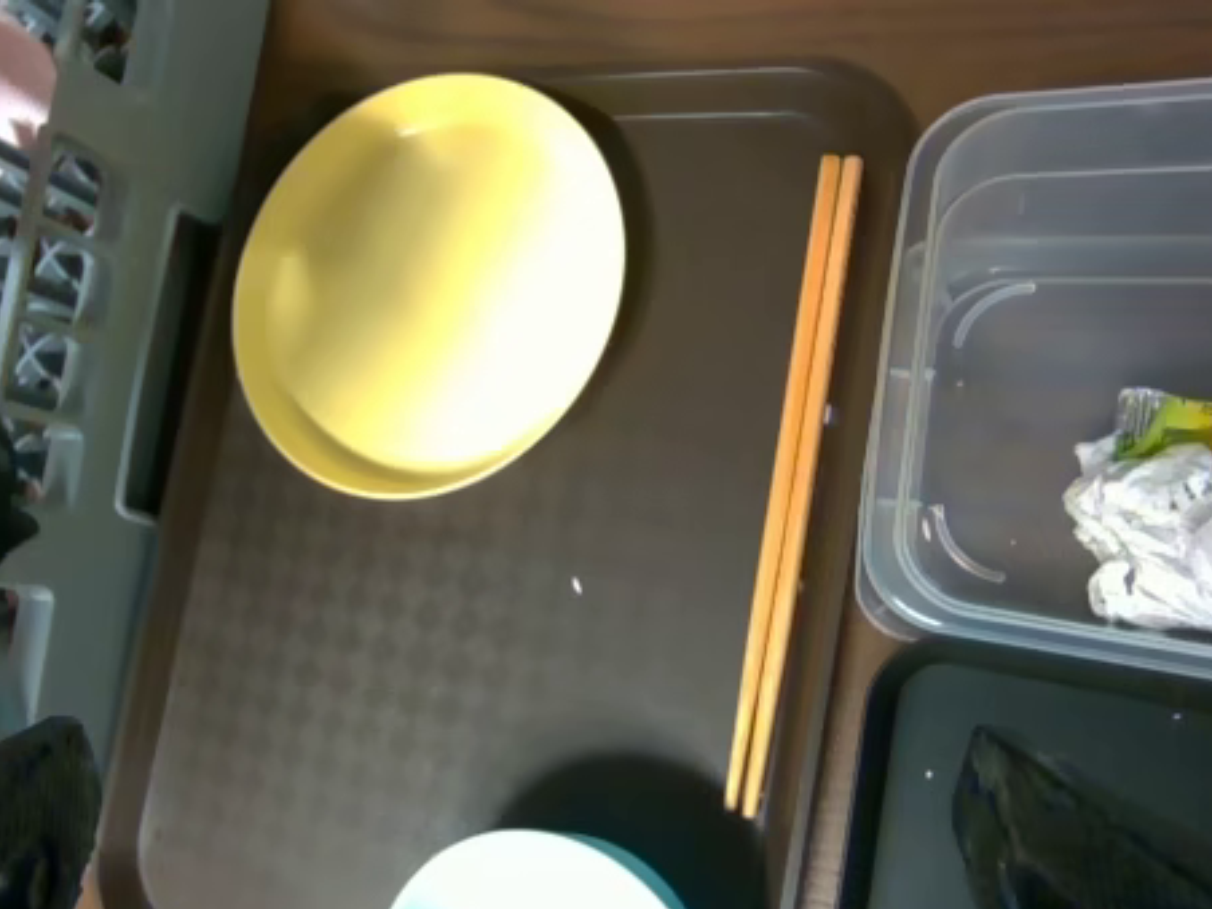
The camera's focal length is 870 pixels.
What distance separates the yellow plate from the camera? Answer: 0.385 m or so.
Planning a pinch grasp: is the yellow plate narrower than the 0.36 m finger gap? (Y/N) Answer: Y
